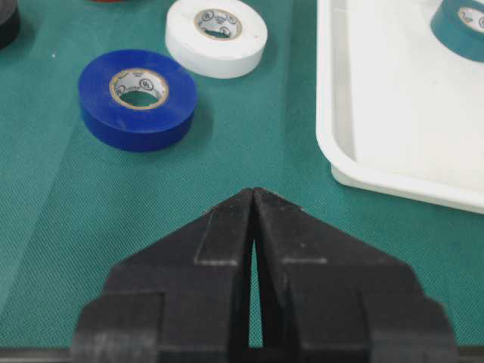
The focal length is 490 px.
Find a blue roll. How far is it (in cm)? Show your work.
Location: (150, 128)
Edges: (80, 100), (197, 100)
Size in pixels = 197 - 80 = 117 px
Physical size: about 7.0 cm
Distance = focal length * physical size / size in pixels = 490 * 7.0 / 117 = 29.3 cm
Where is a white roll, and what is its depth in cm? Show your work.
Location: (215, 38)
Edges: (165, 39), (266, 39)
Size in pixels = 266 - 165 = 101 px
Physical size: about 7.2 cm
Distance = focal length * physical size / size in pixels = 490 * 7.2 / 101 = 34.9 cm
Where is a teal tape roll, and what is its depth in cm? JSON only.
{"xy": [457, 22], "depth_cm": 41.2}
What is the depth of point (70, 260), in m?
0.251
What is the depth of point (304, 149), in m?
0.325
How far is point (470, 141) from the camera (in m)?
0.359
